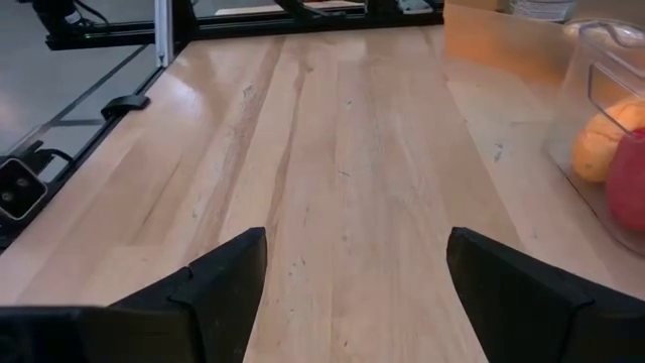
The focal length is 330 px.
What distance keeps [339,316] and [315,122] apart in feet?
0.74

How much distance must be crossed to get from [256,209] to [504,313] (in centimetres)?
22.9

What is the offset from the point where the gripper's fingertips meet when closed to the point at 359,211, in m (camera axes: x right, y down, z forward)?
(0.019, 0.005, 0.162)

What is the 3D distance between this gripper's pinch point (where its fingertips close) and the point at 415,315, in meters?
0.12

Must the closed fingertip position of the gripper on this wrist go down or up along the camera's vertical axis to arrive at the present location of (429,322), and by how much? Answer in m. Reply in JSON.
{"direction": "down", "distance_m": 0.068}

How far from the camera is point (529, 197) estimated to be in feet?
0.88

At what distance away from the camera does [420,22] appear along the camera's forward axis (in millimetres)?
568

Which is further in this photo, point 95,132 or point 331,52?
point 331,52

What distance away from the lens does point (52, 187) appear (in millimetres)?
315

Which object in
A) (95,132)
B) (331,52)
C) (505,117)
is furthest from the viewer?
(331,52)

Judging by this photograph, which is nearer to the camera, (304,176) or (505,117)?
(304,176)

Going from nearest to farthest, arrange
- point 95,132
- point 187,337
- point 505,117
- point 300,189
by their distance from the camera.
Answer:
1. point 187,337
2. point 300,189
3. point 505,117
4. point 95,132

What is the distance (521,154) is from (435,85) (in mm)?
153

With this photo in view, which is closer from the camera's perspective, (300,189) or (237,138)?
(300,189)

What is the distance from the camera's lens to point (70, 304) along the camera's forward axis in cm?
22.9

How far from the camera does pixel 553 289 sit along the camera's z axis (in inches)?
2.48

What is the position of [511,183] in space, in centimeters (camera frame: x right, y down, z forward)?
(16.2, 0.0, 28.1)

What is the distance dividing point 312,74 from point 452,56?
206 millimetres

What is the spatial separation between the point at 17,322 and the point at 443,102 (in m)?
0.41

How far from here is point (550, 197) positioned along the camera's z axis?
0.27m

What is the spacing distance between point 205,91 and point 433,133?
31.2cm

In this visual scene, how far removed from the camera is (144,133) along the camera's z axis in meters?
0.38

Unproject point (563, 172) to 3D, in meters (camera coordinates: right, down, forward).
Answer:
(0.211, -0.009, 0.284)

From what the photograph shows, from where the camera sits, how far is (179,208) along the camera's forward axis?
0.952 feet

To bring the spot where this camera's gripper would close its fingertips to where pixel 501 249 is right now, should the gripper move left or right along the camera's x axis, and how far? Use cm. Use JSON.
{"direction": "right", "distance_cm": 3.6}

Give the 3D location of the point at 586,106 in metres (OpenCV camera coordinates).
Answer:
(0.220, -0.064, 0.271)

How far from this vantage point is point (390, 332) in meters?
0.20
